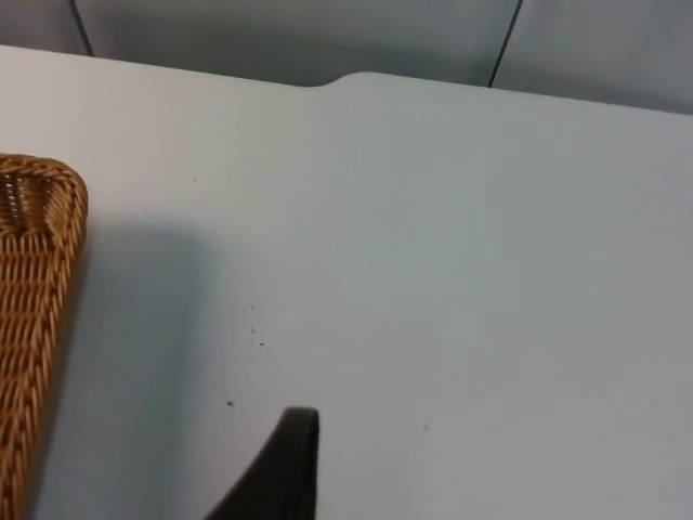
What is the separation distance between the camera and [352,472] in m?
0.452

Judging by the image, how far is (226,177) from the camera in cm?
56.2

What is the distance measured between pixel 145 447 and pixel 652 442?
35.5 centimetres

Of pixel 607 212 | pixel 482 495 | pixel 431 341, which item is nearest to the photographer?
pixel 482 495

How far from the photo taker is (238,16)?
0.617 metres

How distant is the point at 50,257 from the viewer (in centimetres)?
50.1

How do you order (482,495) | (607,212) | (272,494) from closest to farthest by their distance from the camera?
(272,494)
(482,495)
(607,212)

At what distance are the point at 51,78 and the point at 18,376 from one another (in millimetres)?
286

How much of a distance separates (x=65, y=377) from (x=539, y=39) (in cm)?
48.9

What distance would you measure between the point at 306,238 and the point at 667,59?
37.0 centimetres

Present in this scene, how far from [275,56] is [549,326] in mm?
371

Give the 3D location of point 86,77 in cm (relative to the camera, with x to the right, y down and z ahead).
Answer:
(-23.5, -18.3, 60.3)

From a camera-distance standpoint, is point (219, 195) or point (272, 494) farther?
point (219, 195)

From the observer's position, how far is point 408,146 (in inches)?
23.26

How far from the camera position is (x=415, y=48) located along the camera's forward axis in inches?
24.70

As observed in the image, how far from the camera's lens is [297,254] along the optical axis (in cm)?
53.1

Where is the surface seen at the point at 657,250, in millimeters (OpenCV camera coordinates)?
(260, -23, 555)

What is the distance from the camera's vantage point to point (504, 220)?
0.559 metres

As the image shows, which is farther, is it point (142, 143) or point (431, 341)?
point (142, 143)

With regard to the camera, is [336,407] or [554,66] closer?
[336,407]

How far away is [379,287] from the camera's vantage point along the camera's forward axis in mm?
521

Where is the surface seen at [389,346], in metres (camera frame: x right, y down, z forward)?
(0.033, 0.051, 0.498)

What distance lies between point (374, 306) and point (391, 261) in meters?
0.043
